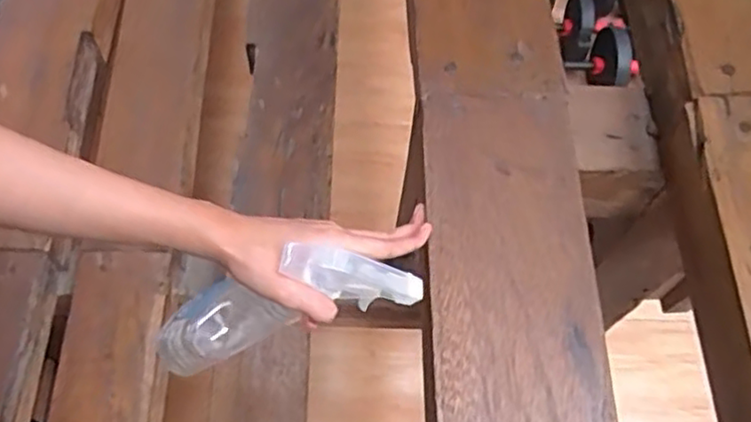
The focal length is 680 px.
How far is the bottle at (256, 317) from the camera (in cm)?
48.3
